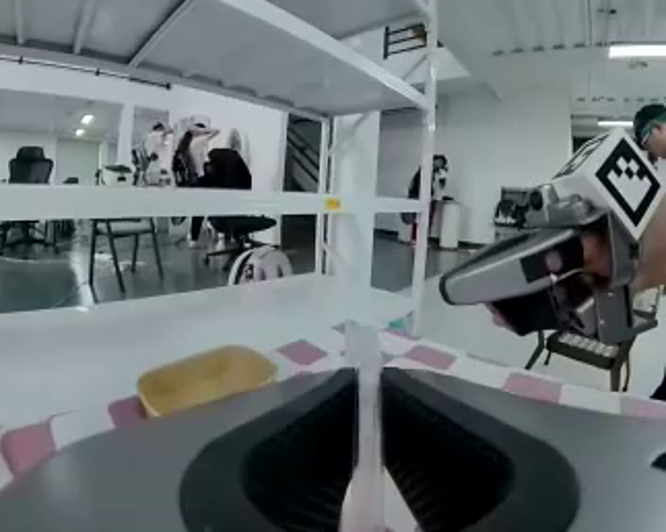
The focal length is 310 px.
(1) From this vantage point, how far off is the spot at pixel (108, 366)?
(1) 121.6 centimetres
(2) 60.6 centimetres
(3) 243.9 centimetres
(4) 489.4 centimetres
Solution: (2)
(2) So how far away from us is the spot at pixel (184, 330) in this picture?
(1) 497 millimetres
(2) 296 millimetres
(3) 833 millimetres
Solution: (3)
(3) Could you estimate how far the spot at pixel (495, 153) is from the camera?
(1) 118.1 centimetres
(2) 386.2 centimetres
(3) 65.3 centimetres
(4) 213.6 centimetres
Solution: (2)
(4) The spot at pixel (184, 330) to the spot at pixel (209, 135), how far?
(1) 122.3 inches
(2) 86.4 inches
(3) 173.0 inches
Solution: (1)
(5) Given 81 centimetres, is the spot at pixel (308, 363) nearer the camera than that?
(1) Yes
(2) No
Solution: (1)
